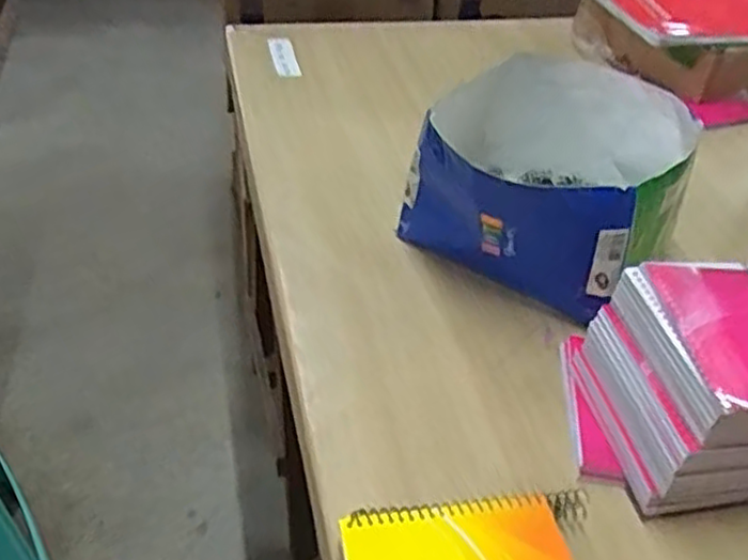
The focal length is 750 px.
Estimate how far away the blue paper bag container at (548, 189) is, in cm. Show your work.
Opposite edges: (425, 115), (672, 229)
Physical size ≈ 25.0 cm
Size in the image = √((672 − 425)² + (229 − 115)²) = 272 px
Depth = focal length × physical size ÷ size in the image = 750 × 25.0 ÷ 272 = 68.9 cm
